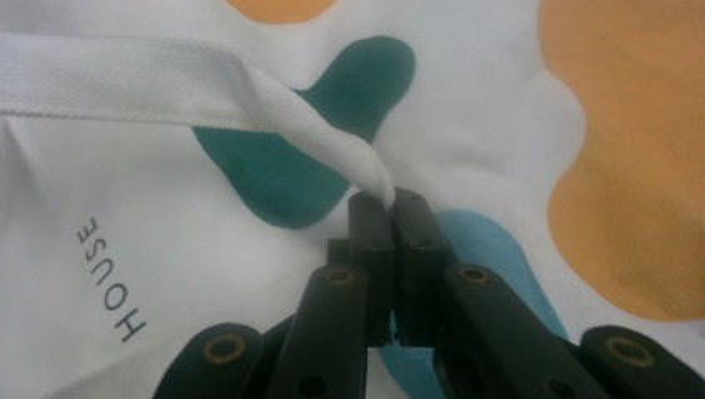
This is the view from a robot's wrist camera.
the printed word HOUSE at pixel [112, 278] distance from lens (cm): 12.6
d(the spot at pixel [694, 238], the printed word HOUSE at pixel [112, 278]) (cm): 18.8
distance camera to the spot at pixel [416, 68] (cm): 13.8
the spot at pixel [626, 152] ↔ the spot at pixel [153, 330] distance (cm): 16.5
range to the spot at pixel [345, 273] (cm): 7.2
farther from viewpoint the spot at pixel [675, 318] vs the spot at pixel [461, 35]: spot at pixel [461, 35]
